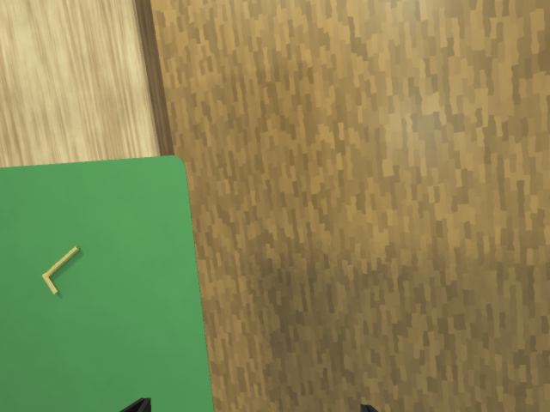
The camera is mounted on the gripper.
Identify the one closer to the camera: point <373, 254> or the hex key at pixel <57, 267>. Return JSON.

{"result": "hex key at pixel <57, 267>"}

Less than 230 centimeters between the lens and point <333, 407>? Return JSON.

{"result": true}

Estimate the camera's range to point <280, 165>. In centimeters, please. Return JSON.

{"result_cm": 127}

